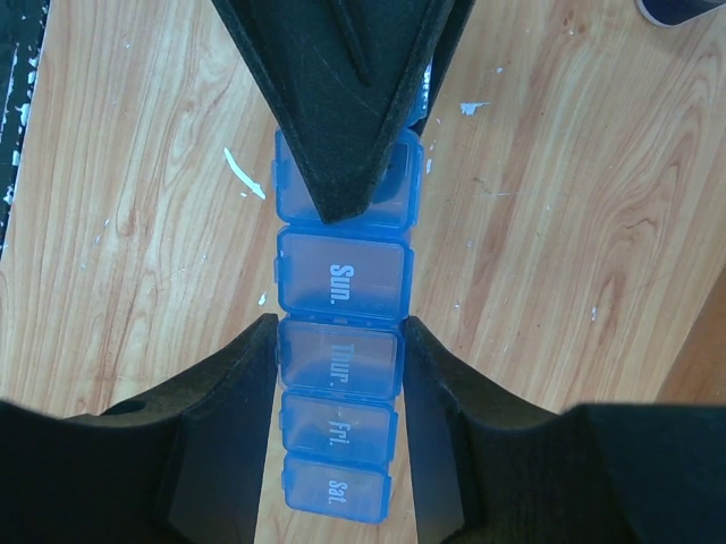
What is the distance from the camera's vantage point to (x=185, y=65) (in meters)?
0.23

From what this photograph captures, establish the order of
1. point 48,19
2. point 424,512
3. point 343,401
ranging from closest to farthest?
point 424,512 → point 343,401 → point 48,19

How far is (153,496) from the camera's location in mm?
60

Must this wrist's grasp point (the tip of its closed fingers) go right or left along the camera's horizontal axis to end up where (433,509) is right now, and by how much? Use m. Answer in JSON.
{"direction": "right", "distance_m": 0.021}

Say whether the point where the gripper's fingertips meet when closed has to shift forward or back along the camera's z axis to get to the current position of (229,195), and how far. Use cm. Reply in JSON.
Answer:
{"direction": "forward", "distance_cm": 9.6}

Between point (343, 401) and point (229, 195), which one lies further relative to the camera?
point (229, 195)

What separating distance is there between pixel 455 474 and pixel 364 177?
7.1 centimetres

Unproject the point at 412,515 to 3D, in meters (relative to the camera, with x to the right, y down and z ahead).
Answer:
(0.036, 0.166, 0.296)

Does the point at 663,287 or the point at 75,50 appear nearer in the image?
the point at 75,50

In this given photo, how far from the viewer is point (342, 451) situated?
149 mm

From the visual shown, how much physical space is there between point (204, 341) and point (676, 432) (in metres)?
0.25

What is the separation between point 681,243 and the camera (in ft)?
0.98

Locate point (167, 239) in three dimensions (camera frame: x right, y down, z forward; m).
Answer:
(-0.106, -0.016, 0.243)

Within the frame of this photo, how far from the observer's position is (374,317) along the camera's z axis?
12.9 centimetres

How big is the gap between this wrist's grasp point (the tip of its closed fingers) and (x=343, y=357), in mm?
17

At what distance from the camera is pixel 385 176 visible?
0.11m

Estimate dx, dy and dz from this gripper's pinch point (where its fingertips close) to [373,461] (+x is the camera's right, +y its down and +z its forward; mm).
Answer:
(11, 46, 0)

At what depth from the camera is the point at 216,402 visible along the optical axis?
8.2cm

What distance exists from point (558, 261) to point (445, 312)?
0.08m

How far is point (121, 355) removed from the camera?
0.814 ft

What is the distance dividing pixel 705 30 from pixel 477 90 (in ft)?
0.51

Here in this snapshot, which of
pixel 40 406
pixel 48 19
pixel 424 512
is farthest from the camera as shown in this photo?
pixel 40 406

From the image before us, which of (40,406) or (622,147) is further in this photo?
(622,147)

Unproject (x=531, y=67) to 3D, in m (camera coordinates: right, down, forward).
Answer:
(0.103, -0.121, 0.262)

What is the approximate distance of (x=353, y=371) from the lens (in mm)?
136

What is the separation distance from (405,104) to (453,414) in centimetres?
6.8

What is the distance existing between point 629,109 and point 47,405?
0.39 meters
